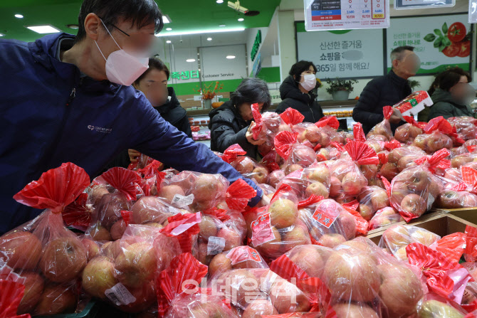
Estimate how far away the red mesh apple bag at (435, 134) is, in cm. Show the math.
Endpoints: (430, 119), (460, 145)
Real size ≈ 28.1 cm
Size in pixels = √((460 − 430)² + (145 − 119)²) = 40 px
Focal length ≈ 320 px
Depth = focal length × real size / size in pixels = 320 × 28.1 / 40 = 224.8 cm
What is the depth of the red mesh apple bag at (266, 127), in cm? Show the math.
Endpoints: (252, 104), (272, 145)
Real size ≈ 30.6 cm
Size in pixels = √((272 − 252)² + (145 − 104)²) = 46 px
Depth = focal length × real size / size in pixels = 320 × 30.6 / 46 = 212.9 cm
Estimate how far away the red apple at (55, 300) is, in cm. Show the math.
Endpoints: (35, 309), (76, 304)
Real size ≈ 11.2 cm
Size in pixels = √((76 − 35)² + (309 − 304)²) = 41 px
Depth = focal length × real size / size in pixels = 320 × 11.2 / 41 = 87.4 cm
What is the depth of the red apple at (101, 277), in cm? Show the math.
Endpoints: (101, 255), (101, 299)
Real size ≈ 12.0 cm
Size in pixels = 299 − 255 = 44 px
Depth = focal length × real size / size in pixels = 320 × 12.0 / 44 = 87.3 cm
